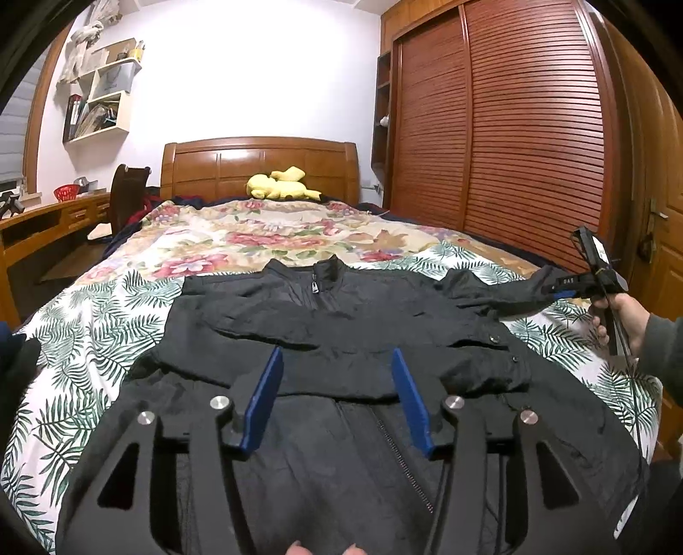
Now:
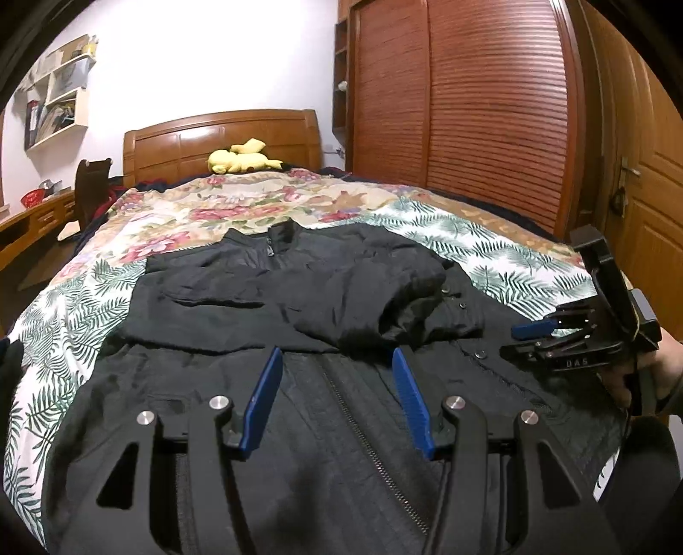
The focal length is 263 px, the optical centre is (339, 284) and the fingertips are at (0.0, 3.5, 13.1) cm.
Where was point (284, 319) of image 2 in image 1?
[336, 362]
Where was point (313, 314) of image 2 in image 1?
[364, 357]
